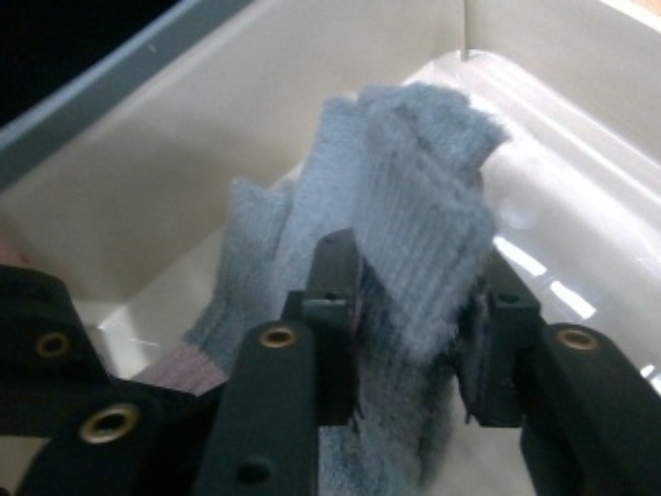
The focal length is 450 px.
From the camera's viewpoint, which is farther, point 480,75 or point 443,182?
point 480,75

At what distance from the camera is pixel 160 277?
0.21m

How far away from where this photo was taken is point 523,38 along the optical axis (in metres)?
0.18

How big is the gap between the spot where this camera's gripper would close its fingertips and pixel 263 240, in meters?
0.05

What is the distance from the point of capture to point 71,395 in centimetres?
7.6

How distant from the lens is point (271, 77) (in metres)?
0.17

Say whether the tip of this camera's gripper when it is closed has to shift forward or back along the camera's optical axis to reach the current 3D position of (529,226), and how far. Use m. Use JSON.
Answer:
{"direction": "forward", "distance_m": 0.060}

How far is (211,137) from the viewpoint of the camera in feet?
0.58

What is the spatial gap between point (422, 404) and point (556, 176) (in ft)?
0.42

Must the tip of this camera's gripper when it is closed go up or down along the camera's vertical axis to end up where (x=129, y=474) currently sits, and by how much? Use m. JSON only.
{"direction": "down", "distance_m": 0.017}

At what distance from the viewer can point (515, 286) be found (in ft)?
0.26

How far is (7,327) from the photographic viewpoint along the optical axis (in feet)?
0.22

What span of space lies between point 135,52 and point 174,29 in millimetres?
14

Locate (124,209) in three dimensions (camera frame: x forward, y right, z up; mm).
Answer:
(177, -79, 15)

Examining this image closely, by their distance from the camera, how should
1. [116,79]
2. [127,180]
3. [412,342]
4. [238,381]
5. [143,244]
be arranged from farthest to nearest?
[143,244], [127,180], [116,79], [412,342], [238,381]

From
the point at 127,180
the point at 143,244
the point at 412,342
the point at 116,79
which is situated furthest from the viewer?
the point at 143,244

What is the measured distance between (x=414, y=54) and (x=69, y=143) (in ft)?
0.48

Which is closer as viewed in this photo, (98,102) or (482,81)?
(98,102)

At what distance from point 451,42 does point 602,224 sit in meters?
0.11

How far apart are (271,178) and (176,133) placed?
0.05 m

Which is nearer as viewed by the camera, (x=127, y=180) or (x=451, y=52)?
(x=127, y=180)

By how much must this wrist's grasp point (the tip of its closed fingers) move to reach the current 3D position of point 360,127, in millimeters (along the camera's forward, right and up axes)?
(15, -7, 41)

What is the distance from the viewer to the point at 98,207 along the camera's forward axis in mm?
170

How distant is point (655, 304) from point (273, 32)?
0.542 feet

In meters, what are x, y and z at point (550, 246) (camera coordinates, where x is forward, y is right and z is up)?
(0.167, 0.084, 0.000)

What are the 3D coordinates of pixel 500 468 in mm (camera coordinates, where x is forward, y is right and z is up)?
(145, 56, -73)

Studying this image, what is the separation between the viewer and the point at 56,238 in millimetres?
169
